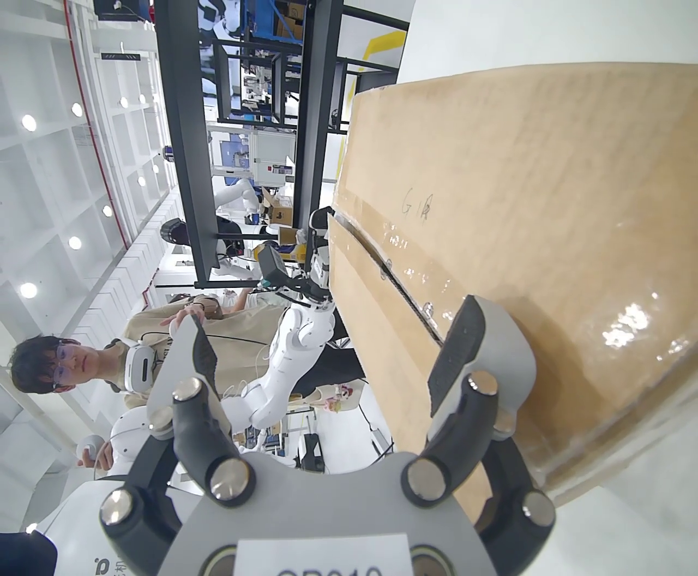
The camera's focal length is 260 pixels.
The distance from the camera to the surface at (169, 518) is 6.5 centimeters.
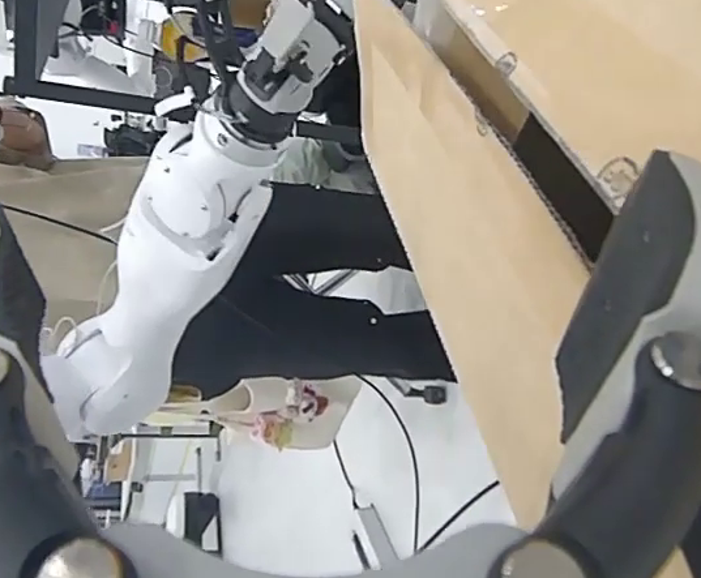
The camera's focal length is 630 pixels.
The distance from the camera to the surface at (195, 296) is 63.7 centimeters.
